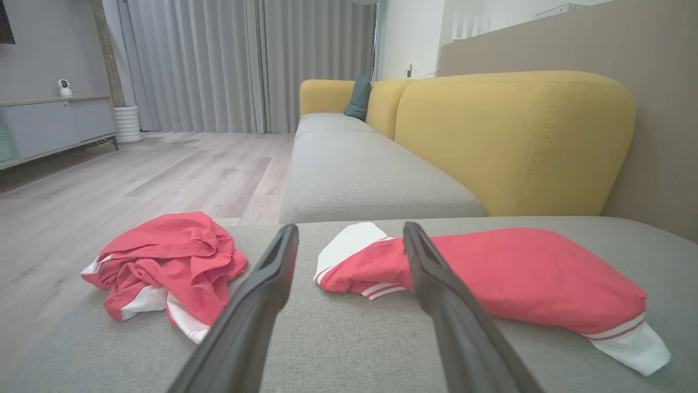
| pixel <265, 107> z distance from camera | 351.7 cm |
| range to pixel <308, 352> | 24.8 cm |
| pixel <428, 273> distance to camera | 7.5 cm |
| d(pixel <70, 285>, pixel <428, 273>) | 121.8 cm |
| closer to camera (pixel <305, 164> vs pixel <248, 61>) | pixel <305, 164> |
